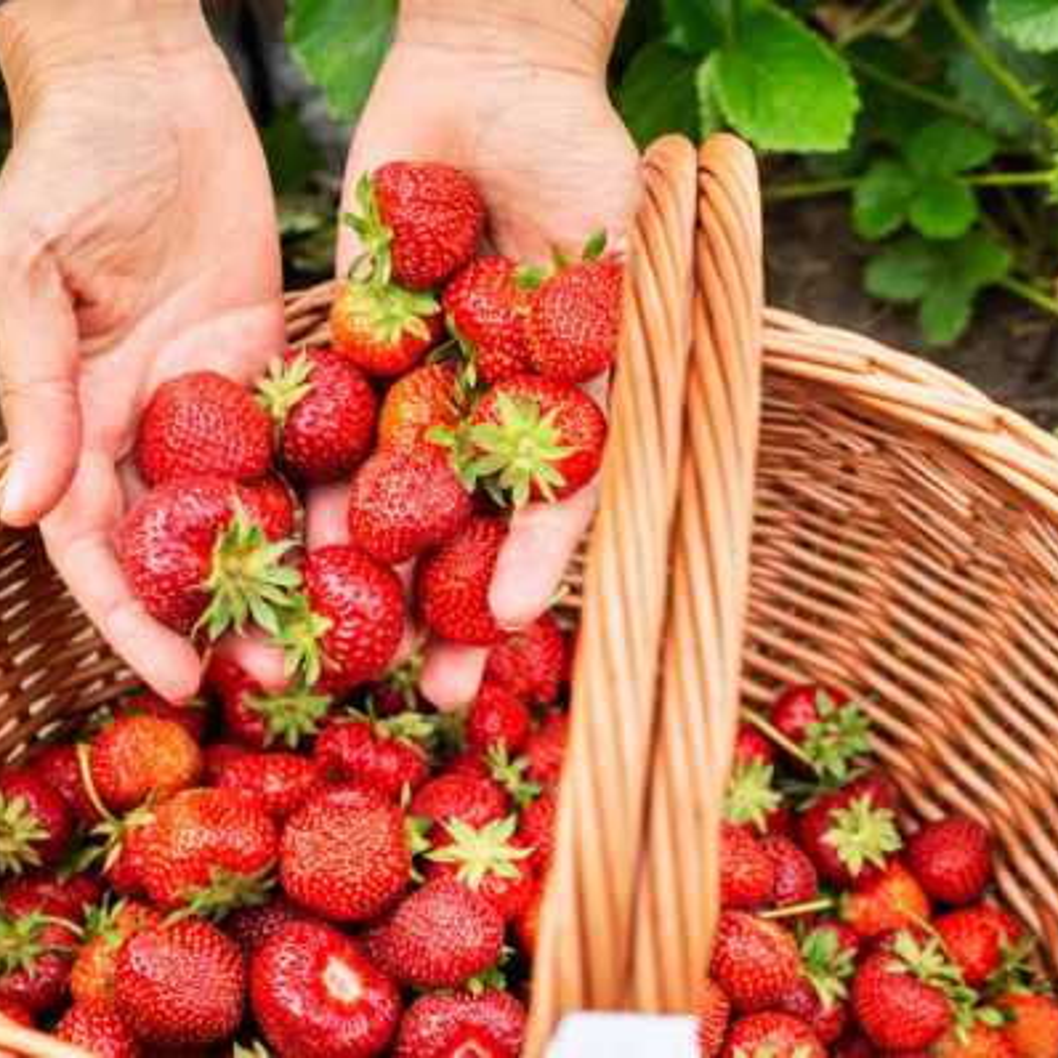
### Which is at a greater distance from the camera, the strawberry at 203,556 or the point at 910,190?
point at 910,190

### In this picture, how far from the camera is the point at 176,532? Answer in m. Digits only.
0.609

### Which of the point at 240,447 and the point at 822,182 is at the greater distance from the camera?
point at 822,182

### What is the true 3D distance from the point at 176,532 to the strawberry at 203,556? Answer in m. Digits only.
0.008

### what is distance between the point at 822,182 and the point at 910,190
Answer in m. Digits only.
0.054

